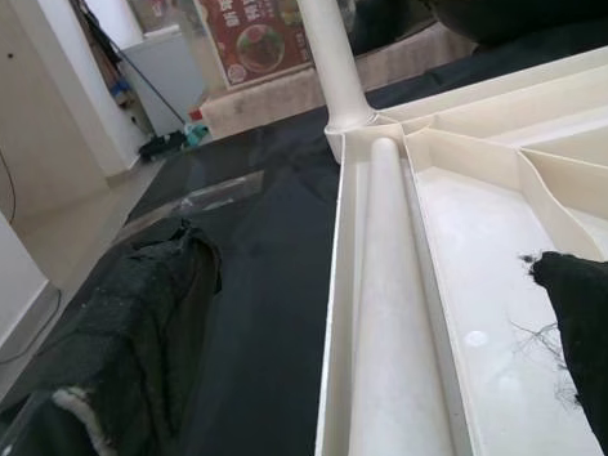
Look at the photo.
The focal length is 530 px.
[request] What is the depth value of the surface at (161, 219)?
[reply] 52.1 centimeters.
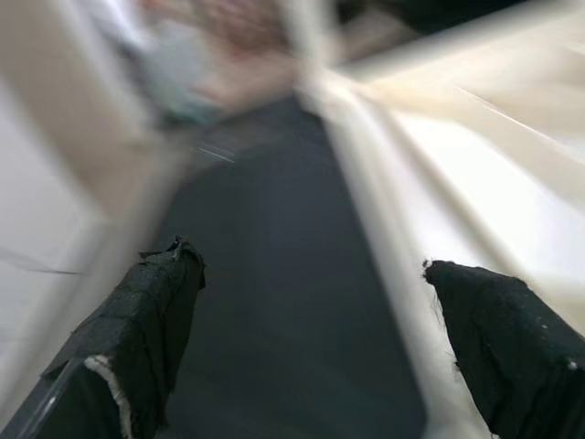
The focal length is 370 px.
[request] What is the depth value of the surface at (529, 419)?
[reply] 6.4 centimeters.
